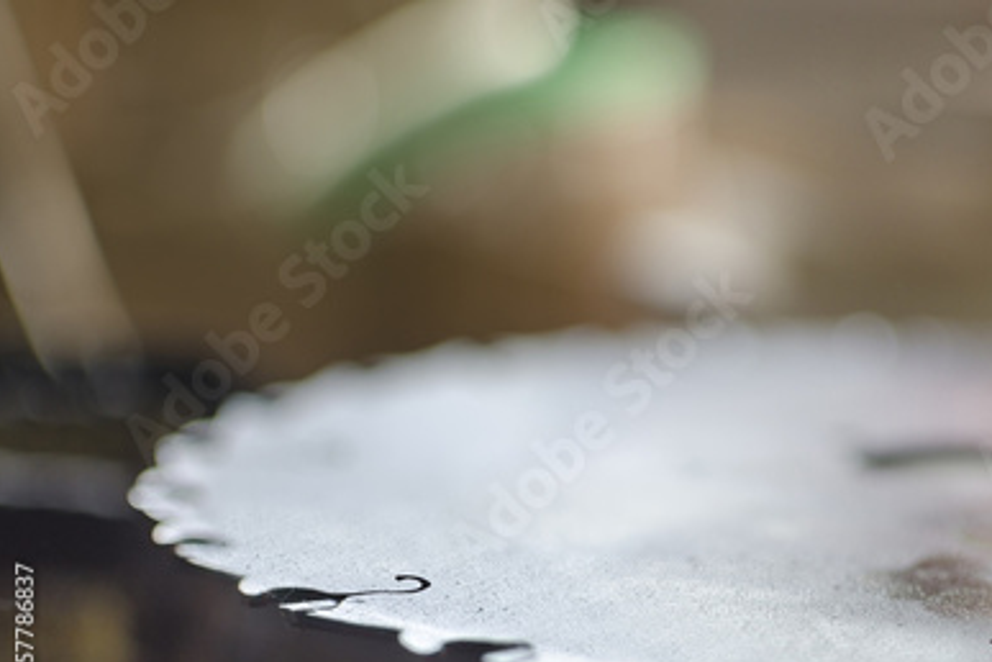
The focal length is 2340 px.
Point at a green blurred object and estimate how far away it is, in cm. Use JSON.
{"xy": [547, 101], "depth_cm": 108.5}
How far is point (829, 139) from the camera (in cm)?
123.2
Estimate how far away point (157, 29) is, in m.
1.140
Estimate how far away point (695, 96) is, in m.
1.248
